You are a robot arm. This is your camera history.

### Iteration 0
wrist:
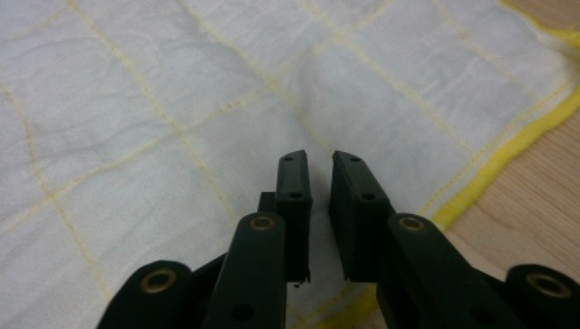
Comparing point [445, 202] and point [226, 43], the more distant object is point [226, 43].

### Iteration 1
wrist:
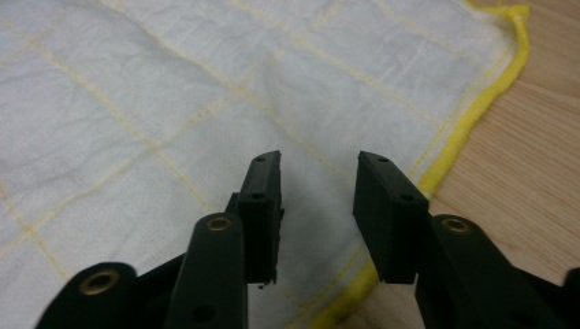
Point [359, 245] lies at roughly 4.2 in from the camera.
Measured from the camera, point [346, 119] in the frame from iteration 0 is 5.1 in away.
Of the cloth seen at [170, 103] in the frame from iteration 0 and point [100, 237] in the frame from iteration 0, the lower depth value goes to point [100, 237] in the frame from iteration 0.
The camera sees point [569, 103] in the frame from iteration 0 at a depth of 5.3 in.
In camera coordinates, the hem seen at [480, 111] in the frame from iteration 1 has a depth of 5.3 in.
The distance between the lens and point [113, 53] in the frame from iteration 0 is 5.5 in.
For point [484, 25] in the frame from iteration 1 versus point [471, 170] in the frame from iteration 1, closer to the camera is point [471, 170] in the frame from iteration 1.
